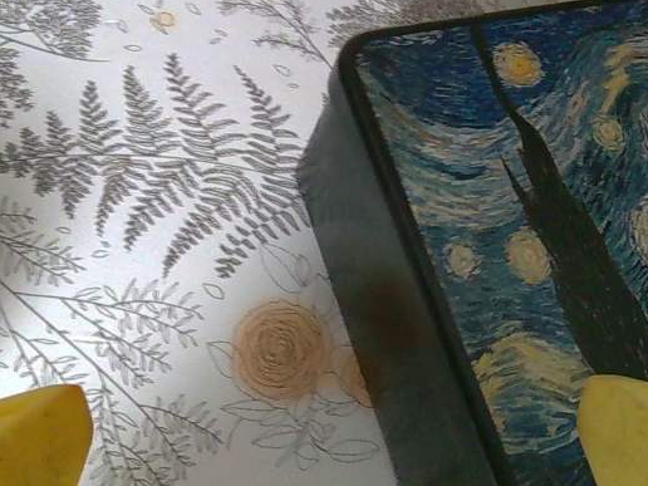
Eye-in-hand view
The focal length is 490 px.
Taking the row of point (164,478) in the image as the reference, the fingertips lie above it.
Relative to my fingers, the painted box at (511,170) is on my right.
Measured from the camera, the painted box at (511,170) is 14.4 centimetres away.
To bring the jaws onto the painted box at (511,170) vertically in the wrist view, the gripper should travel 2.4 centimetres up.
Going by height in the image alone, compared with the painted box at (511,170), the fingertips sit lower.
